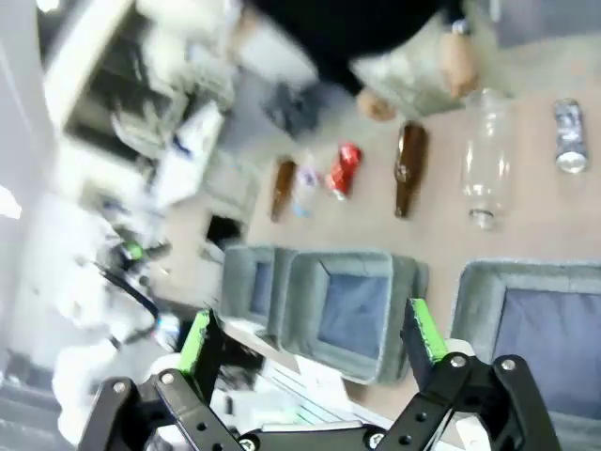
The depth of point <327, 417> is 81.6 cm.
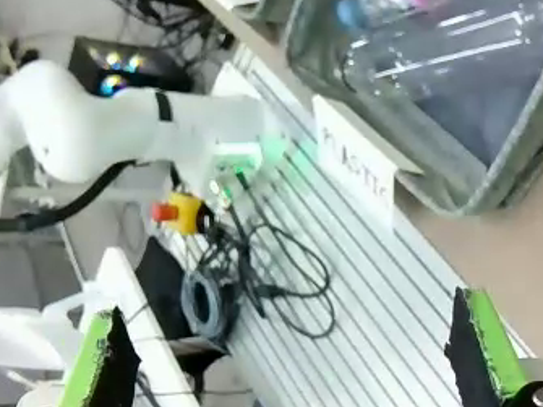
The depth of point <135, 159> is 86.6 cm.
